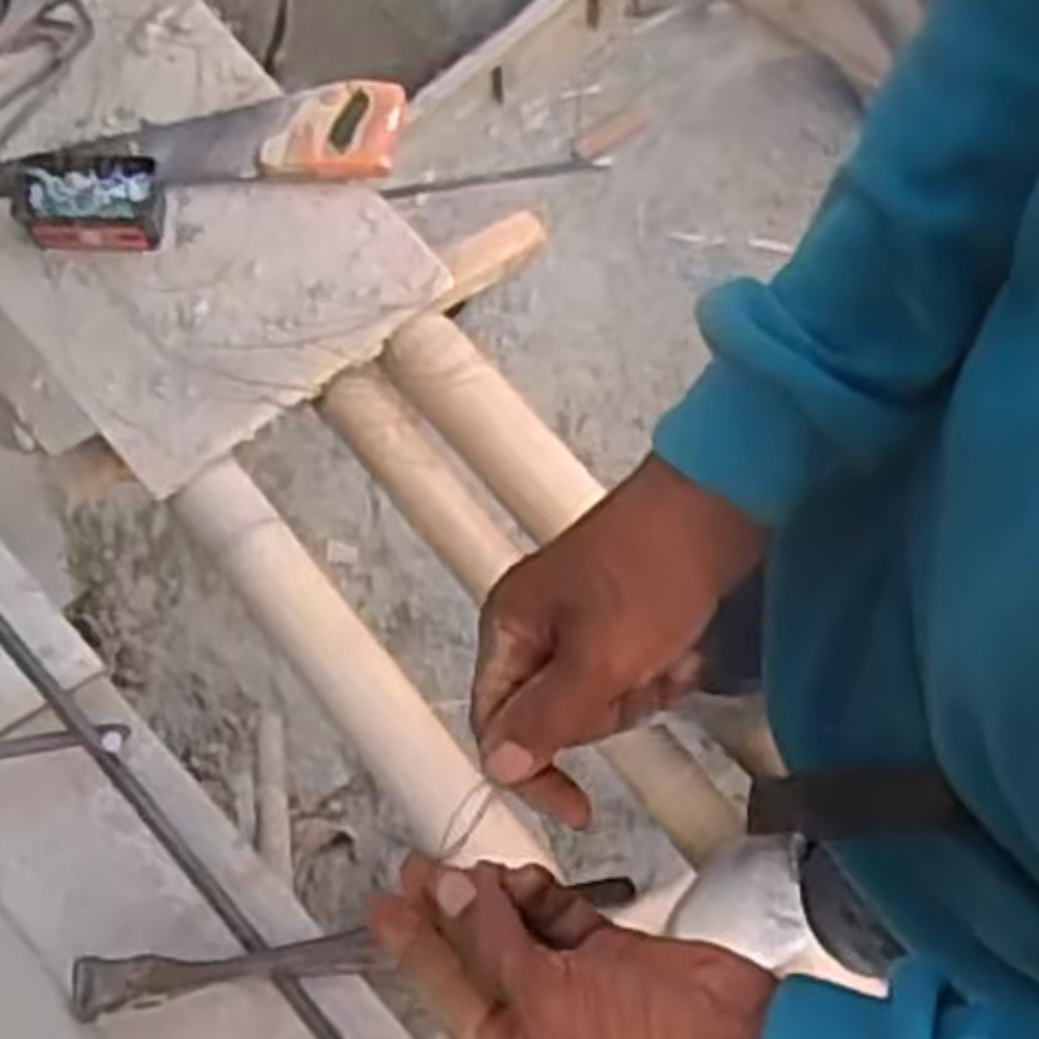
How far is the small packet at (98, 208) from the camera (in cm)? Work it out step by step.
Opposite edges: (11, 201), (166, 204)
Real size ≈ 16.0 cm
Size in the image = √((166 - 11)² + (204 - 201)²) = 155 px
Focal length ≈ 1460 px
Depth = focal length · real size / size in the image = 1460 · 16.0 / 155 = 150.7 cm
